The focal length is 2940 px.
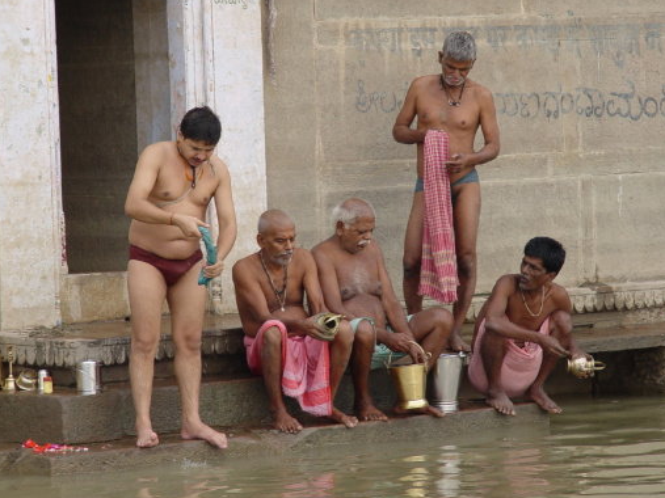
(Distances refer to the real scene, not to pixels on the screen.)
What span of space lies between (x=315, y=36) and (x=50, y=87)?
2.27m

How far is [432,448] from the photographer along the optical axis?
1593 centimetres

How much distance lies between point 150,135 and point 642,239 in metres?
3.84

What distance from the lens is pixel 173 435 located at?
15.5 meters

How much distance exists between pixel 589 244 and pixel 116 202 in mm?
3421

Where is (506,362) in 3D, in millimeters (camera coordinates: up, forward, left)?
(-661, 17167, -1017)

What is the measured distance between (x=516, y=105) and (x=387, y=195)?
1301mm

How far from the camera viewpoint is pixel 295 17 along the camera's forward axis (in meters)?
18.6

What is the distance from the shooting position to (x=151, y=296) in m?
15.0

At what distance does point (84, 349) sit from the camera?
617 inches

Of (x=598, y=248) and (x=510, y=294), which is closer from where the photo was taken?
(x=510, y=294)

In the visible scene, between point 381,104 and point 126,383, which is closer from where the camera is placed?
point 126,383

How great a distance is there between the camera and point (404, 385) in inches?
642

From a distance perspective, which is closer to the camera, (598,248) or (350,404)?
(350,404)

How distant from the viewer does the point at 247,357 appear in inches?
642

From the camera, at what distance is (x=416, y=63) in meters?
19.4

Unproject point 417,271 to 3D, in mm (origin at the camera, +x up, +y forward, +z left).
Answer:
(-139, 17787, -515)

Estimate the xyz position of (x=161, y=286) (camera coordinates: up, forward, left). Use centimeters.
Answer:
(-19, 1509, 87)

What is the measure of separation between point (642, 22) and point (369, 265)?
4.98 m

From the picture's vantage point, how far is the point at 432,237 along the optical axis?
56.9 ft

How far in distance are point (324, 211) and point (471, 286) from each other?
1481mm
